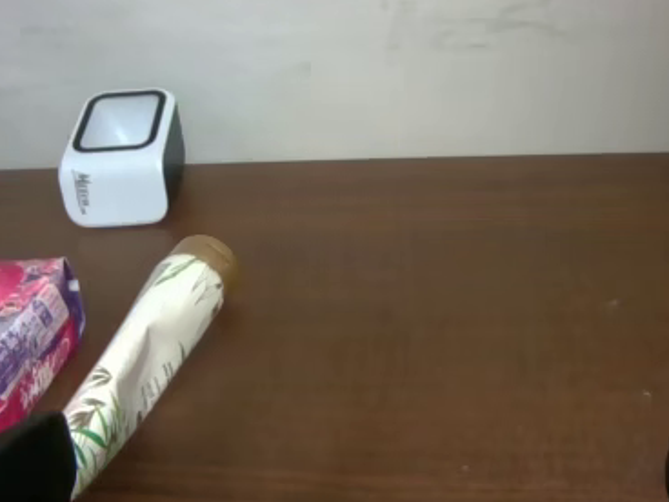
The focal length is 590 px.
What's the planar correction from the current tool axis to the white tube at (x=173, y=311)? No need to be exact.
The gripper should go 110mm to the left and 112mm down.
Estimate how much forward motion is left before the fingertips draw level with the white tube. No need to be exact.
212mm or so.
